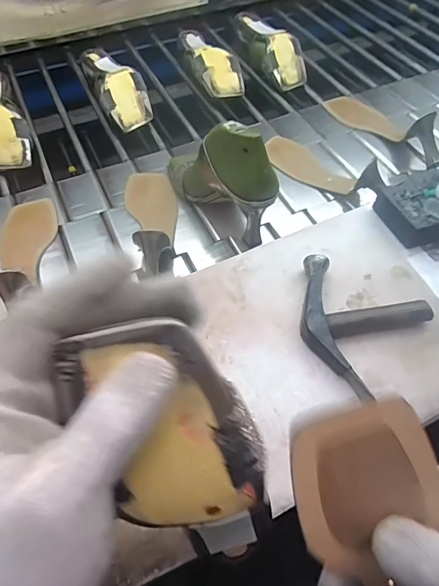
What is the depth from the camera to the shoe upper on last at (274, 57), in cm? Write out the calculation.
Opposite edges: (243, 12), (284, 92)
True span parallel to the image plane ≈ 18.0 cm
Span in pixels = √((284 − 243)² + (92 − 12)²) = 90 px
Focal length ≈ 410 px
Distance from the camera = focal length × true span ÷ span in pixels = 410 × 18.0 ÷ 90 = 82.0 cm
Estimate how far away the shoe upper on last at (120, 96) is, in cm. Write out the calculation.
Opposite edges: (99, 48), (138, 129)
True span parallel to the image plane ≈ 16.2 cm
Span in pixels = √((138 − 99)² + (129 − 48)²) = 90 px
Distance from the camera = focal length × true span ÷ span in pixels = 410 × 16.2 ÷ 90 = 73.8 cm
